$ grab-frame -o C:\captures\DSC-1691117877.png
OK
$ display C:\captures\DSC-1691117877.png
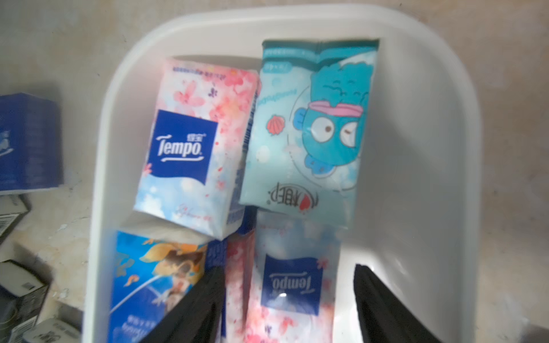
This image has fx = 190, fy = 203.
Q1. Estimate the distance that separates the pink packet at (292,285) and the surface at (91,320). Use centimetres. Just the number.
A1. 9.7

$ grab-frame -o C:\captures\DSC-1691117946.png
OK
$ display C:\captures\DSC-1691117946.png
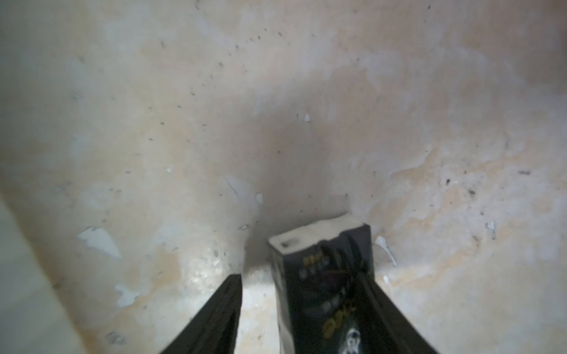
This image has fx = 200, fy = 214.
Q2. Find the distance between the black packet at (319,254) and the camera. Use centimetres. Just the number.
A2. 8.1

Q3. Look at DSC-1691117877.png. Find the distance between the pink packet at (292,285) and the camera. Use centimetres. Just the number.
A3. 10.6

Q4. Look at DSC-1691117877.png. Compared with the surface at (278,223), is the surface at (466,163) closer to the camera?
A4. Yes

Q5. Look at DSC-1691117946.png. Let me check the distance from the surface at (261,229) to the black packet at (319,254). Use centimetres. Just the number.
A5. 3.4

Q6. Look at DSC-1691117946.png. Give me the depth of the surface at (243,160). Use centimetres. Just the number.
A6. 9.6

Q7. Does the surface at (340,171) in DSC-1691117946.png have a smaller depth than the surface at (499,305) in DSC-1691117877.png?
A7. Yes

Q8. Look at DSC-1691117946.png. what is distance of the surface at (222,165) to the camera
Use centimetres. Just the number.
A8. 9.5

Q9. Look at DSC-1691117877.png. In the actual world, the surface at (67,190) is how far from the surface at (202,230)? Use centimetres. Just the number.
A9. 18.1

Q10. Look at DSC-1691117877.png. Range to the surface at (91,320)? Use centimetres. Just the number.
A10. 9.1

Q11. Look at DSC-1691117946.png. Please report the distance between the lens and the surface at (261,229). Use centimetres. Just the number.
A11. 10.2

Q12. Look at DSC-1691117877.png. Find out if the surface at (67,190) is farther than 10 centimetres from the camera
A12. Yes

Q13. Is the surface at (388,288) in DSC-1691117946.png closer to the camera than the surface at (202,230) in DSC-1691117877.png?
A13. No

